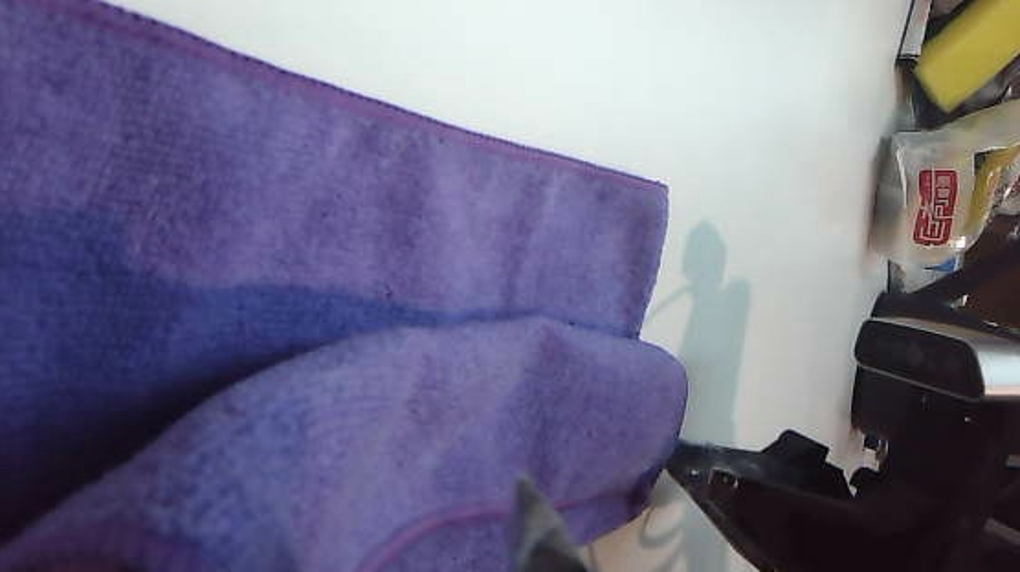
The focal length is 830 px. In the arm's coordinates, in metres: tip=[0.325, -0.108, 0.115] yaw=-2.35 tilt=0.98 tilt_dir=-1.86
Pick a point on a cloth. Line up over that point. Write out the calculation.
Cloth: at (112, 213)
Going straight down, the gripper lands at: (14, 358)
Error right in the picture ≈ 0.015 m
Error up in the picture ≈ 0.025 m
Picture right, in the arm's axes = (cos(yaw), sin(yaw)) = (cos(-2.35), sin(-2.35)) = (-0.703, -0.711)
Picture up, in the arm's axes = (-sin(yaw), cos(yaw)) = (0.711, -0.703)
Move = error right * picture right + error up * picture up = 0.015 * (-0.703, -0.711) + 0.025 * (0.711, -0.703) = (0.007, -0.028) m
New position = tip + move = (0.325, -0.108) + (0.007, -0.028) = (0.332, -0.136) m
Distance to move = sqrt(0.007^2 + (-0.028)^2) = 0.029 m
Lined up before the move (within 0.02 m)? 0.029 >= 0.02, so no
